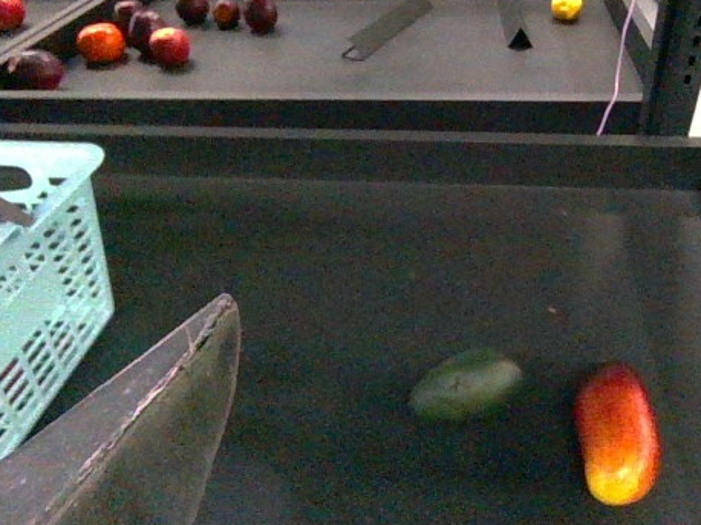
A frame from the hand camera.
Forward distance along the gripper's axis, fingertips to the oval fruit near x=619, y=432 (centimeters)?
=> 22.7 cm.
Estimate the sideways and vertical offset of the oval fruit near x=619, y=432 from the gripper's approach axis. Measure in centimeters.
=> Right 12.7 cm; down 32.1 cm.
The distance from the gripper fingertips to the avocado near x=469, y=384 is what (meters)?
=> 0.433 m.
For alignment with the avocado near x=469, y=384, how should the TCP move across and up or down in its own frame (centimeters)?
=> Right 1.6 cm; down 32.9 cm.
